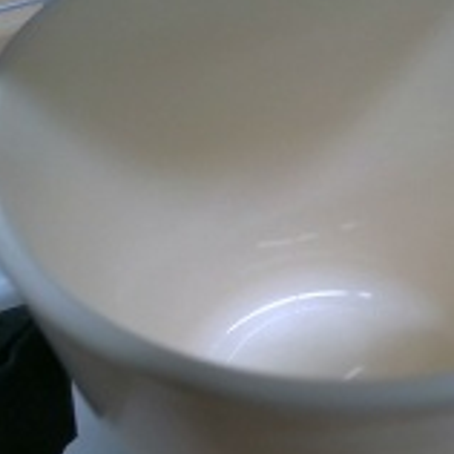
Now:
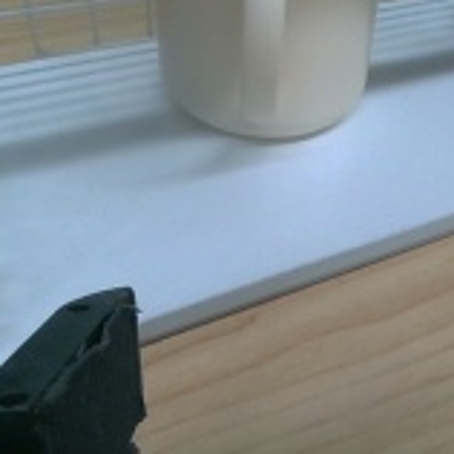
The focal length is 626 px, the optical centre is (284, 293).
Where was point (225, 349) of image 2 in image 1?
out of view
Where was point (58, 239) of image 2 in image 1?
out of view
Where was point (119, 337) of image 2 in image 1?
on the gripper
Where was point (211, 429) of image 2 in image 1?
out of view
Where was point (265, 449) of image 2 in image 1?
out of view
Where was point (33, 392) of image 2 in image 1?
on the gripper
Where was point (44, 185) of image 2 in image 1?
out of view
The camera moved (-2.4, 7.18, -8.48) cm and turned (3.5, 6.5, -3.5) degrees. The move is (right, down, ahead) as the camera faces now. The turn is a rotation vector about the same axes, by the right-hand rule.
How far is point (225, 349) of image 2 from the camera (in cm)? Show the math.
Same point in image 1: out of view, so can't triangulate
Depth ~ 20.0 cm
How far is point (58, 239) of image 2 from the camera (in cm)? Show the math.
Same point in image 1: out of view, so can't triangulate
Depth ~ 20.4 cm
